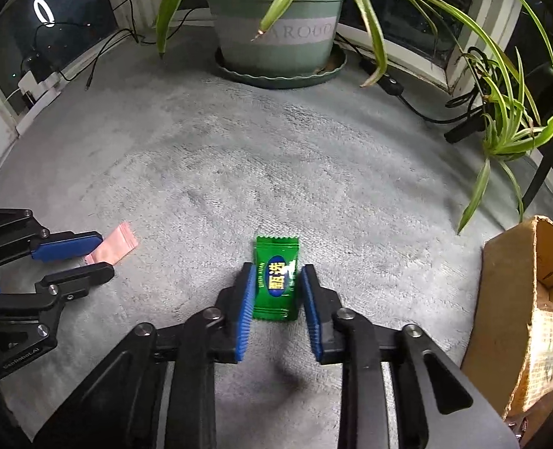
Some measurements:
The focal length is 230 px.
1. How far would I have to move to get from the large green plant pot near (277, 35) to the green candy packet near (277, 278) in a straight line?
19.0 centimeters
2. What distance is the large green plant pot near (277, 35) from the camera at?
14.2 centimeters
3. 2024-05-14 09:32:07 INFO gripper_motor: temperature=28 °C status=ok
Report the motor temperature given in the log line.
28 °C
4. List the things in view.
Two grippers, green packet, pink item, plants, plant pot, saucer, cables, cardboard box
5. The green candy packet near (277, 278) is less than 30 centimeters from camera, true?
yes
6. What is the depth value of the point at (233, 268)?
13.0 centimeters
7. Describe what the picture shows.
Two black robotic grippers with blue pads work on a grey surface, one holding a small pink item and the other positioned around a small green packet, with plants and a cardboard box nearby.
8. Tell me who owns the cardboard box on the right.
I can't tell who owns the box from this photo.
